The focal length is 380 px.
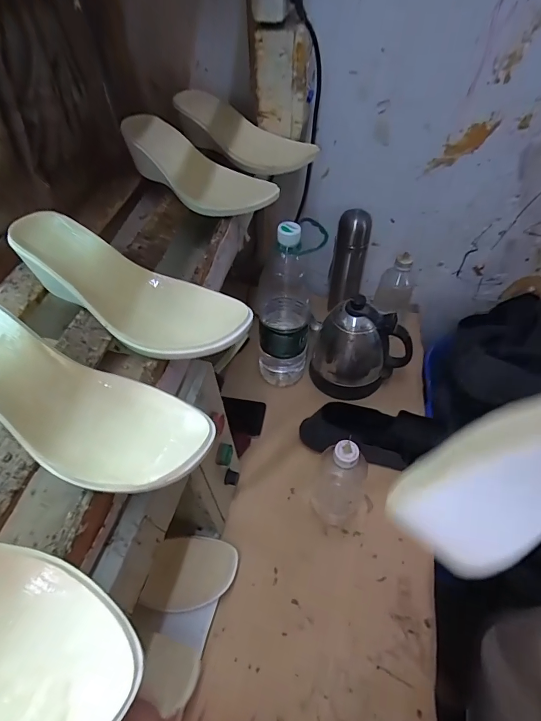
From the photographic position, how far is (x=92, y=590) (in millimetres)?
228

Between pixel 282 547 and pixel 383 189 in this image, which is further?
pixel 383 189

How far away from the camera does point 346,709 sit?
461mm

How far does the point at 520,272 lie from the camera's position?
0.772 meters

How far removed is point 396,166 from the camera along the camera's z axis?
0.661 meters

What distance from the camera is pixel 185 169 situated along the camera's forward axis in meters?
0.532

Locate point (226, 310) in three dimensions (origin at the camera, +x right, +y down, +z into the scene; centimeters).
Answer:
(-4.1, -4.7, 36.3)

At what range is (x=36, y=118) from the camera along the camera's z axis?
1.545ft

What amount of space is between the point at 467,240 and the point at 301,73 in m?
0.438

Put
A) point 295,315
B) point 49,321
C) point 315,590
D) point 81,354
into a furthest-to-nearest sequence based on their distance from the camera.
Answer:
point 295,315 → point 315,590 → point 49,321 → point 81,354

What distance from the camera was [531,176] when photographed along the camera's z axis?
0.638 m

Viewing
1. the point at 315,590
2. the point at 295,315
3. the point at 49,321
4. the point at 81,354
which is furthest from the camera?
the point at 295,315

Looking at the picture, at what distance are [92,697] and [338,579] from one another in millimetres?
421

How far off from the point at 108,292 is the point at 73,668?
279 millimetres

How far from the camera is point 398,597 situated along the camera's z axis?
0.526 meters

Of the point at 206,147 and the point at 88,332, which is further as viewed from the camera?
the point at 206,147

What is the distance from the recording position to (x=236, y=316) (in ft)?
1.162

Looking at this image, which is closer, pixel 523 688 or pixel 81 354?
pixel 81 354

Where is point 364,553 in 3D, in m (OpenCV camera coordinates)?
(0.139, 0.285, 0.568)

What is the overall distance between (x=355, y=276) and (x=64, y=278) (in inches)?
21.67

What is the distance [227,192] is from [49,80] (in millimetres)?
255

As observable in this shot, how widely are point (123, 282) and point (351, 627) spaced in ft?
1.685

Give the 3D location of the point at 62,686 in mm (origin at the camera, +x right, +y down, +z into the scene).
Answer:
(-110, 172, 203)
